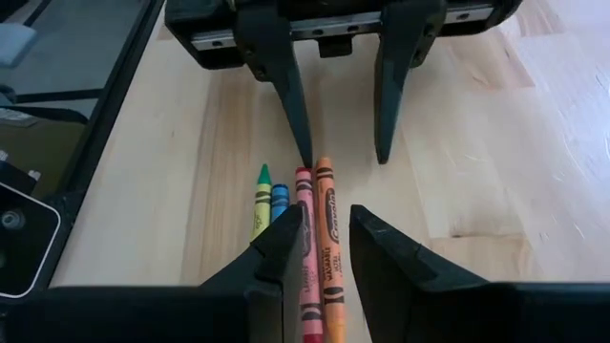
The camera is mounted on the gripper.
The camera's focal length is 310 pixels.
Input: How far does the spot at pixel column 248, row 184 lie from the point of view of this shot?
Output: 17.2 cm.
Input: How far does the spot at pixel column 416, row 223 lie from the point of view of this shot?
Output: 15.2 cm.
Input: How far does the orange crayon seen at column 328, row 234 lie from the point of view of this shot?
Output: 14.7 cm.
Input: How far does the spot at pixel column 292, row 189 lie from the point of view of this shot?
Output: 16.8 cm.
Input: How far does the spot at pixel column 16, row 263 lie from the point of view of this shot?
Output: 13.3 cm.
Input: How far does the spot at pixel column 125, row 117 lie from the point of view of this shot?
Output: 21.0 cm.
